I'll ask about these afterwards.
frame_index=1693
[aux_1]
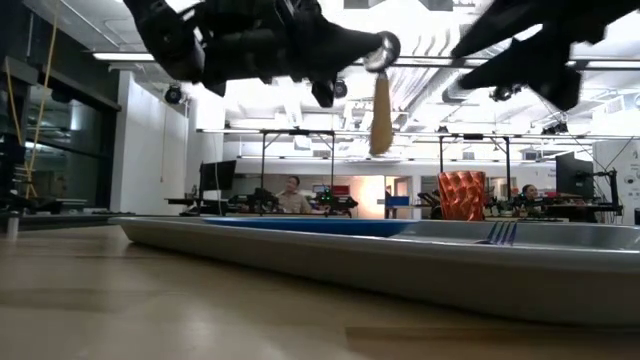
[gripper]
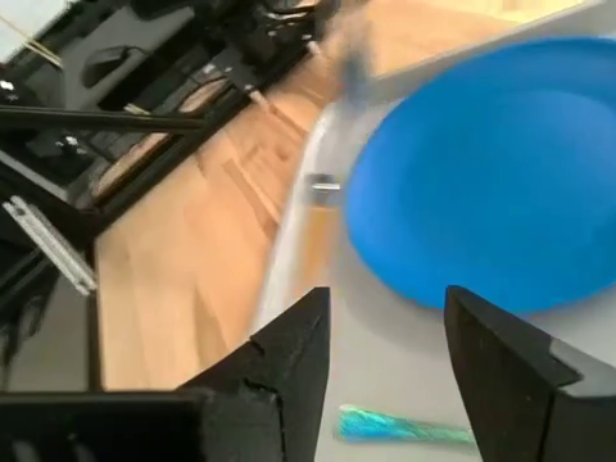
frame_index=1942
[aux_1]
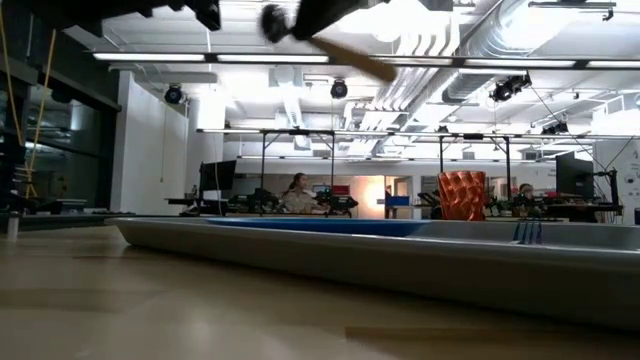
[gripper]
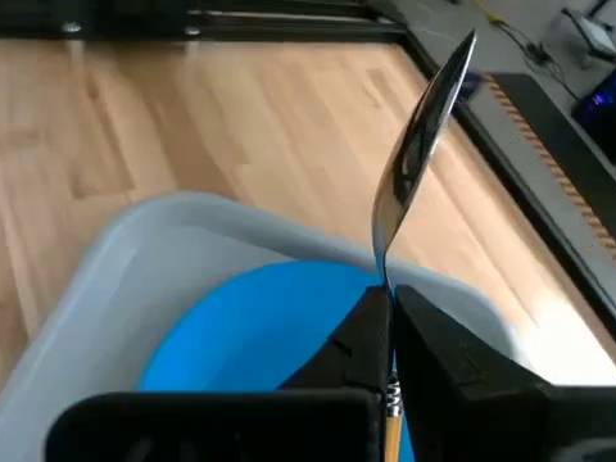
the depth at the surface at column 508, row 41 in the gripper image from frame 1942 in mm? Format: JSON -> {"result_mm": 2670}
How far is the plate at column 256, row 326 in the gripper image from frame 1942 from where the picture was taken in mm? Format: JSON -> {"result_mm": 307}
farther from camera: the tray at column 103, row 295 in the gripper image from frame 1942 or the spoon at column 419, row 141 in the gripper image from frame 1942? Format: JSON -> {"result": "tray"}
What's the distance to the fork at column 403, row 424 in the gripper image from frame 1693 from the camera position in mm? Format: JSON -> {"result_mm": 235}
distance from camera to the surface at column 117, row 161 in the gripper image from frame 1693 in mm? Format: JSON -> {"result_mm": 706}
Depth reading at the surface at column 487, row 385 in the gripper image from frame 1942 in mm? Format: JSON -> {"result_mm": 56}
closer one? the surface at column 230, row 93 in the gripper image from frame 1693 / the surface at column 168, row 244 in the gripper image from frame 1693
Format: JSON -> {"result": "surface at column 168, row 244 in the gripper image from frame 1693"}
